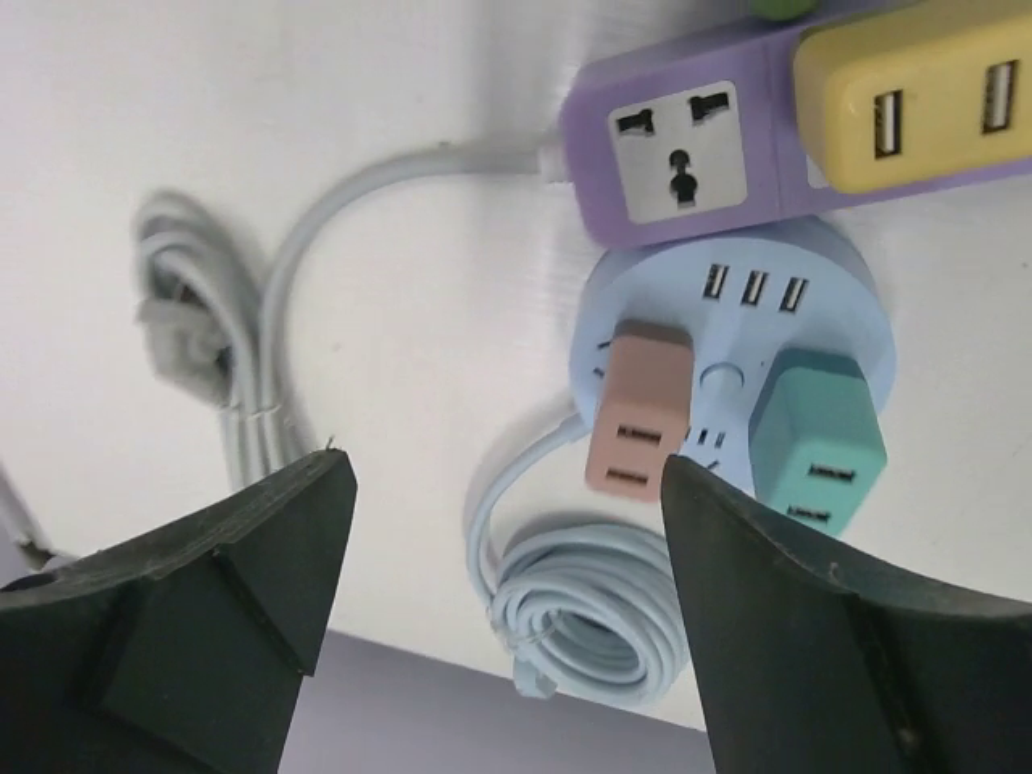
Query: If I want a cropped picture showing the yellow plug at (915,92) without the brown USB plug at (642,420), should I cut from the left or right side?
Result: left
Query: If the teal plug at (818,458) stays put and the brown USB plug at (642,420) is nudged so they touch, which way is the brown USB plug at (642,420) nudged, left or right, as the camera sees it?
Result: right
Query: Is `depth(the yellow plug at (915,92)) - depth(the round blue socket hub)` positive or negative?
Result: negative
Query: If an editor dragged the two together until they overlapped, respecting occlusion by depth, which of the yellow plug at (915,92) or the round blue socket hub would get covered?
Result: the round blue socket hub
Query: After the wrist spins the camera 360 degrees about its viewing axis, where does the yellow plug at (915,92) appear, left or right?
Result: right
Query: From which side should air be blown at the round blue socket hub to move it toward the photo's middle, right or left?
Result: right
